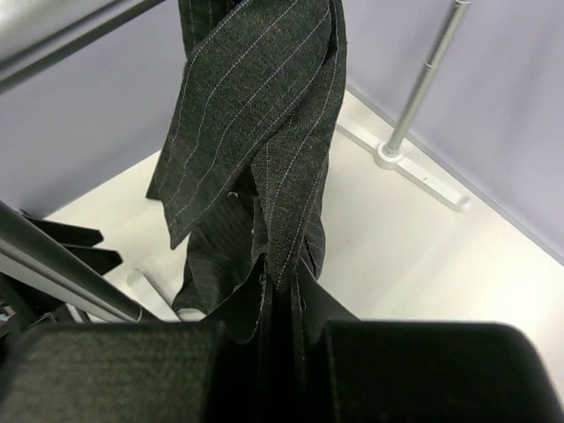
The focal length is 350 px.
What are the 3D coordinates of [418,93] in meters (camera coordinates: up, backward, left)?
(0.203, -0.557, -0.222)

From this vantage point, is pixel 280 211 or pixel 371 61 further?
pixel 371 61

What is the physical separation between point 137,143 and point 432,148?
2.069 ft

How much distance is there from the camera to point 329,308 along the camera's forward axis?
0.088 m

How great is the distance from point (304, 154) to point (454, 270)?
0.605 m

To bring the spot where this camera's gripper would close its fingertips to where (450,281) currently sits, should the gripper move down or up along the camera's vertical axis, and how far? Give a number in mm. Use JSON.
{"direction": "down", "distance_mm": 93}

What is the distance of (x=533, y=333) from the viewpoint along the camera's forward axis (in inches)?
22.90

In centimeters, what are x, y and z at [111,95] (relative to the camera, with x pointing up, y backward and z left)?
(22.1, -61.7, 30.5)

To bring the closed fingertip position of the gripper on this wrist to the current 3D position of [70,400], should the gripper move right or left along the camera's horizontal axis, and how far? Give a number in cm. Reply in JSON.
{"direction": "left", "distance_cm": 1.7}

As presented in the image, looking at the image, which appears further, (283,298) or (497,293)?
(497,293)

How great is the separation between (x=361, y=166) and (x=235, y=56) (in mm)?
631

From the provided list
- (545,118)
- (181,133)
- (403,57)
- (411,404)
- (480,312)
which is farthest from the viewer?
(403,57)

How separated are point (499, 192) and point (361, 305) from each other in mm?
363

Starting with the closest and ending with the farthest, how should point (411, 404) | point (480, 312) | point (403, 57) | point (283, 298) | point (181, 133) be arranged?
point (411, 404) → point (283, 298) → point (181, 133) → point (480, 312) → point (403, 57)

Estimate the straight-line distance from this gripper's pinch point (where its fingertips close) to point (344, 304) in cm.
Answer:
47.6

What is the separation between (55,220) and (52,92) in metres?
0.235

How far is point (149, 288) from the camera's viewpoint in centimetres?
59.4

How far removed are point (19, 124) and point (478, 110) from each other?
2.528ft

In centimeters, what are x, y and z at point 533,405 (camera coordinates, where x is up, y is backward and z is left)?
(-1.6, -3.0, -2.2)

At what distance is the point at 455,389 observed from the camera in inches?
1.22

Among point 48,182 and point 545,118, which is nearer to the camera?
point 545,118

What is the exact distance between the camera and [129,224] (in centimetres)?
64.6

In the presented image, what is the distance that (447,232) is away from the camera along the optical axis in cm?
65.9

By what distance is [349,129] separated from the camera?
2.465 feet

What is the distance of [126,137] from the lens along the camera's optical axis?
70.8cm

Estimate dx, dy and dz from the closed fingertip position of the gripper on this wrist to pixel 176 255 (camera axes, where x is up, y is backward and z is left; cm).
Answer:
(-4.6, -47.0, 18.6)

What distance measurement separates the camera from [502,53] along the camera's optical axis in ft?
1.710
